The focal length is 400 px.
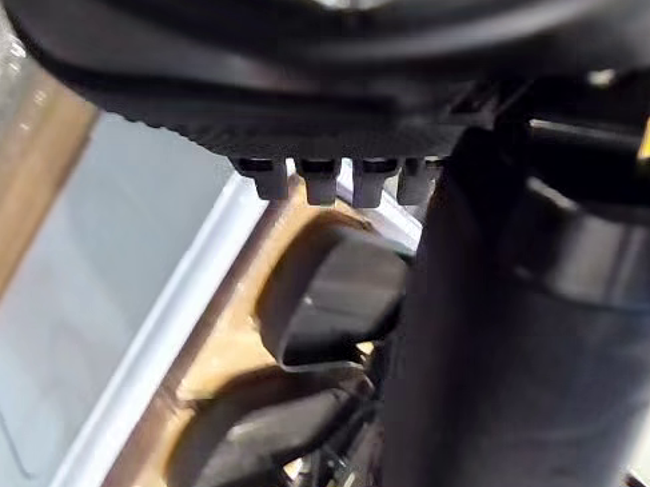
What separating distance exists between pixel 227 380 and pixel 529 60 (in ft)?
1.336

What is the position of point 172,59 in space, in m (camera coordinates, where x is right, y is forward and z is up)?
(-0.019, 0.050, 0.022)

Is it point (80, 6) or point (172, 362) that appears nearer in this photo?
point (80, 6)

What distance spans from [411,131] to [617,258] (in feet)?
0.107

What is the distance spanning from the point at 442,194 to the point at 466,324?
1.8 cm

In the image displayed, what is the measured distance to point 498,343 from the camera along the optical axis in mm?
49

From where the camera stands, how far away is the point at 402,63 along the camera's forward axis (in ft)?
0.157

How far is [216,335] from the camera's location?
1.210 ft

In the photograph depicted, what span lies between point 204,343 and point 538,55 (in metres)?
0.363

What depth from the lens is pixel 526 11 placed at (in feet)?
0.138

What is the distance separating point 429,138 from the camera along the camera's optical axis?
0.214ft

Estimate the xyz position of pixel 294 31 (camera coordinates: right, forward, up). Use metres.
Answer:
(-0.003, 0.047, 0.024)

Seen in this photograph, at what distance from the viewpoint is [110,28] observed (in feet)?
0.157

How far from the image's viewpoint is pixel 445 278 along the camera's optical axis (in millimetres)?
54

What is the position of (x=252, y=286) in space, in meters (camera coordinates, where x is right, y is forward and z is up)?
(-0.065, 0.361, -0.039)

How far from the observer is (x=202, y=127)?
0.211ft

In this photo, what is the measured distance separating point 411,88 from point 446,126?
0.035 ft

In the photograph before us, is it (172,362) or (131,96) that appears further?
(172,362)

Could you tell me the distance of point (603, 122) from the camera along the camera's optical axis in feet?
0.157

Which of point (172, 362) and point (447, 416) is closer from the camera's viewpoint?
point (447, 416)
